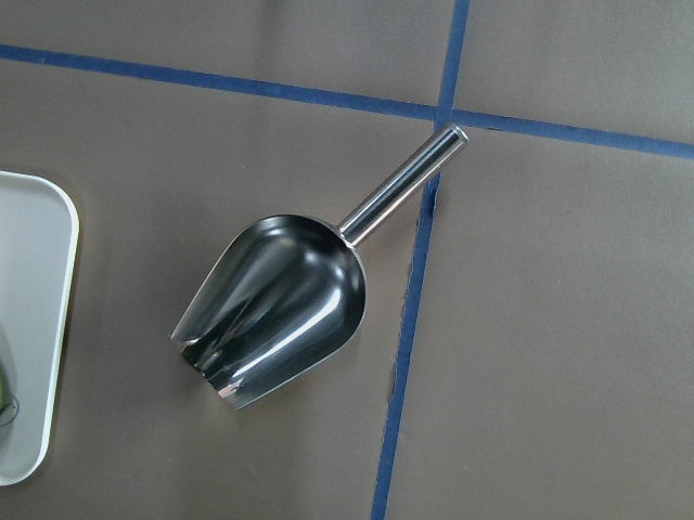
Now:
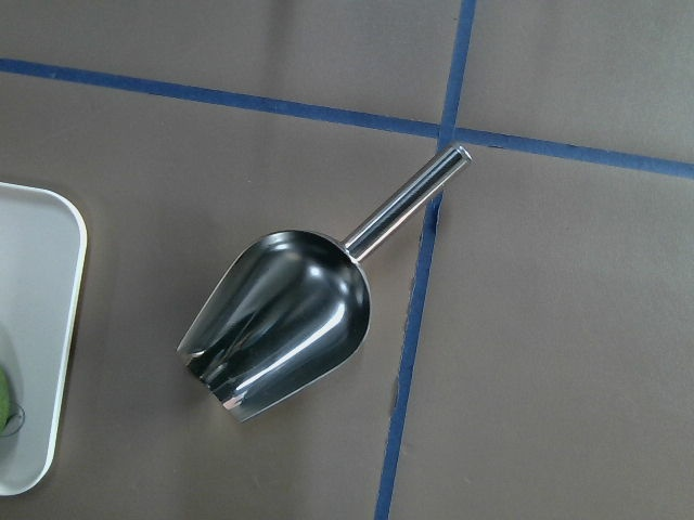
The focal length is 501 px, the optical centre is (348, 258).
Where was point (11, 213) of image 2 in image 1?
[1, 201]
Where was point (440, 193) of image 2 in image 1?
[437, 175]
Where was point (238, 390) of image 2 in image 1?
[233, 378]
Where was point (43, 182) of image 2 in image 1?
[34, 169]
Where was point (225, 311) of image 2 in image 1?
[218, 298]
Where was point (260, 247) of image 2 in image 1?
[254, 232]
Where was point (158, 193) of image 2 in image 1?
[151, 179]
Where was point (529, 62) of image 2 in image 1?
[527, 41]
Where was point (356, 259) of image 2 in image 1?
[351, 244]
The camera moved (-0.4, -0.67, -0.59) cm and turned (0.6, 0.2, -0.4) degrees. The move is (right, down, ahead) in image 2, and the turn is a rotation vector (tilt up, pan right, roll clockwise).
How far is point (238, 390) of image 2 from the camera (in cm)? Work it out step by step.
In image 1: (233, 378)
Lens distortion: small
Without the rotation = (233, 378) rotated by (-0.6, -0.2, 0.4) degrees = (230, 383)
Parallax in x = 230 − 238 = -8 px, too small to triangulate
Depth by eye ≈ 34.6 cm
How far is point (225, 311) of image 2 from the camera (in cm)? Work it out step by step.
In image 1: (218, 298)
Lens distortion: small
Without the rotation = (218, 298) rotated by (-0.6, -0.2, 0.4) degrees = (216, 302)
Parallax in x = 216 − 225 = -9 px, too small to triangulate
Depth by eye ≈ 34.0 cm
